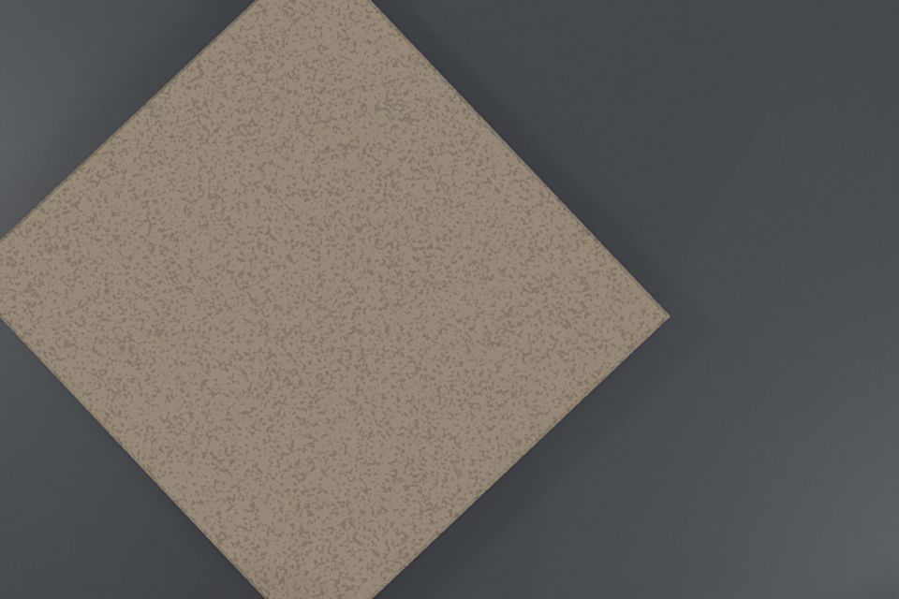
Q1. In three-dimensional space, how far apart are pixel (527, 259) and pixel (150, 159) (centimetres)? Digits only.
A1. 8.7

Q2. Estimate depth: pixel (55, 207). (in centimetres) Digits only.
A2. 31.7

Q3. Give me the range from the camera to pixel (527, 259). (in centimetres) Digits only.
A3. 31.6

